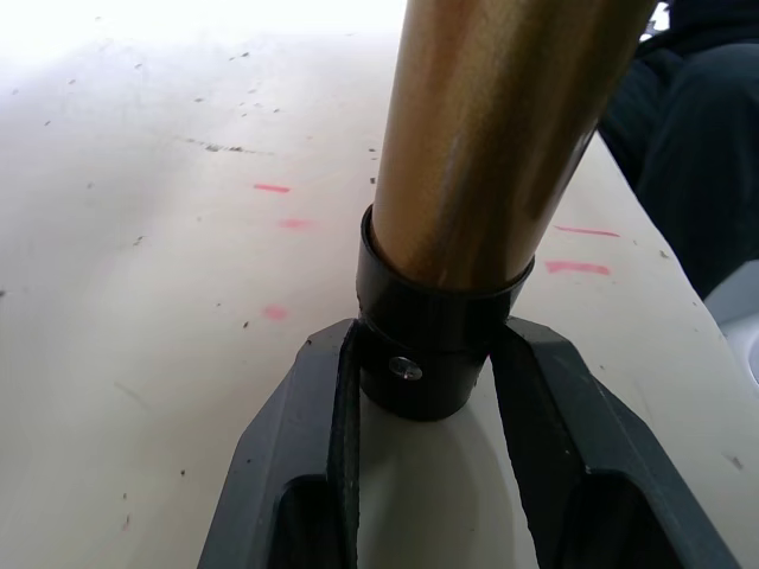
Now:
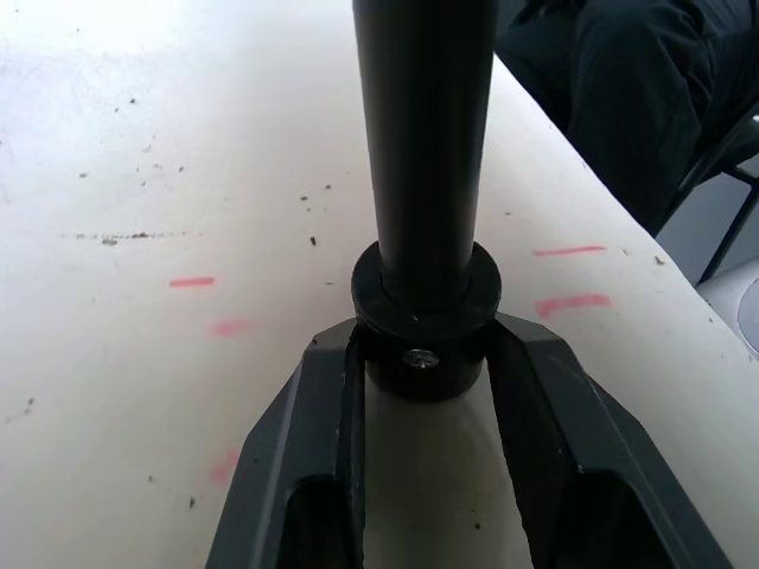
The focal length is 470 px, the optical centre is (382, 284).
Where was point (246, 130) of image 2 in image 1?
[332, 93]
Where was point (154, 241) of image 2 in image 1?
[246, 155]
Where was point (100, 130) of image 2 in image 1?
[216, 71]
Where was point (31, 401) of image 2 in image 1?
[142, 237]
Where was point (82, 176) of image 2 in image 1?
[197, 100]
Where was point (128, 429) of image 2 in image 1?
[209, 269]
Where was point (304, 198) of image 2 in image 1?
[371, 150]
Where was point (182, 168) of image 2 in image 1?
[277, 110]
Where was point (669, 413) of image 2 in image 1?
[637, 355]
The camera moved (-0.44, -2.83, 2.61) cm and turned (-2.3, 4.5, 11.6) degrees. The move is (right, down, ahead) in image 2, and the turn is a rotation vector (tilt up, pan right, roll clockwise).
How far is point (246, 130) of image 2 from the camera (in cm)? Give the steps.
Match in image 1: (332, 93)
Lens distortion: small
Corrected for the turn = (332, 93) rotated by (2.3, -4.5, -11.6) degrees = (253, 86)
Disparity in y = 86 − 130 = -44 px
Pixels from centre = 86 − 284 = -198 px
Depth = (focal length × move down − pixels from centre × move ahead) / disparity = (470 × (-2.83) − (-198) × 2.61) / (-44) = (-1330.1 − (-516.78)) / (-44) = -813.32 / (-44) = 18.5 cm
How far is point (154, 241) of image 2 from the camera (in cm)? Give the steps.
Match in image 1: (246, 155)
Lens distortion: small
Corrected for the turn = (246, 155) rotated by (2.3, -4.5, -11.6) degrees = (177, 166)
Disparity in y = 166 − 241 = -75 px
Pixels from centre = 166 − 284 = -118 px
Depth = (focal length × move down − pixels from centre × move ahead) / disparity = (470 × (-2.83) − (-118) × 2.61) / (-75) = (-1330.1 − (-307.98)) / (-75) = -1022.12 / (-75) = 13.6 cm
